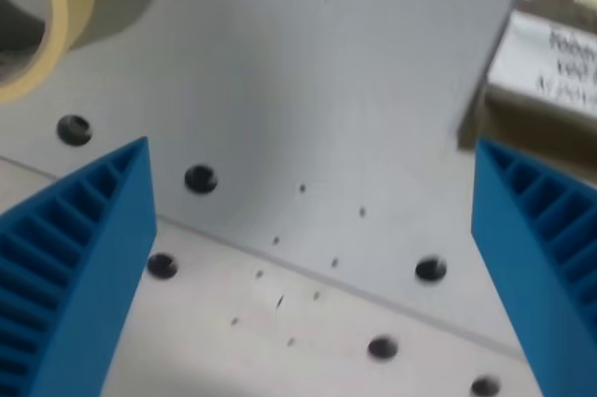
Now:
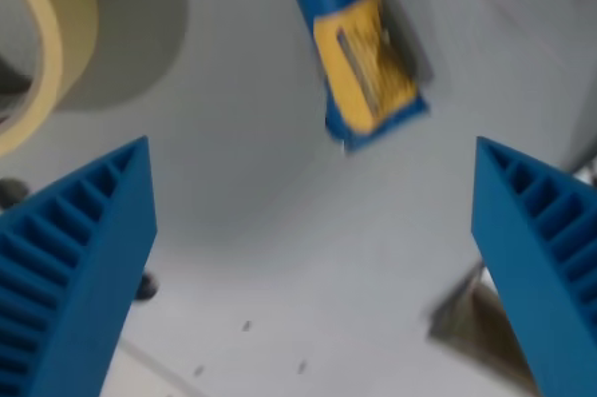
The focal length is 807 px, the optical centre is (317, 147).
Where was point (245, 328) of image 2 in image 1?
[302, 189]
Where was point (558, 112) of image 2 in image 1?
out of view
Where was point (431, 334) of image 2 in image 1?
[461, 146]
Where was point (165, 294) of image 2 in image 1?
[225, 180]
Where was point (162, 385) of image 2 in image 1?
[250, 262]
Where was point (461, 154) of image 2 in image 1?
out of view
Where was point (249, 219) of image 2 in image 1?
[271, 91]
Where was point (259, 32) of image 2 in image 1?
out of view
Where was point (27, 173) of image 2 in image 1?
[79, 106]
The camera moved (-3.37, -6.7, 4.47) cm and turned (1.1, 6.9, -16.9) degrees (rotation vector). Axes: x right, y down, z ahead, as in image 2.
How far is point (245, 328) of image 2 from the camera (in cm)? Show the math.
Same point in image 1: (302, 189)
Lens distortion: small
With the camera's turn undone = (302, 189) rotated by (-1.1, -6.9, 16.9) degrees = (191, 184)
Disparity in y = 184 - 328 = -144 px
Pixels from centre = 184 - 147 = 37 px
Depth = (focal length · move down - pixels from centre · move ahead) / disparity = (807 · (-6.7) - 37 · 4.47) / (-144) = (-5406.9 - 165.39) / (-144) = -5572.29 / (-144) = 38.7 cm
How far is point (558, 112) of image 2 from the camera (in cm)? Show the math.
Same point in image 1: out of view, so can't triangulate
Depth ≈ 34.3 cm
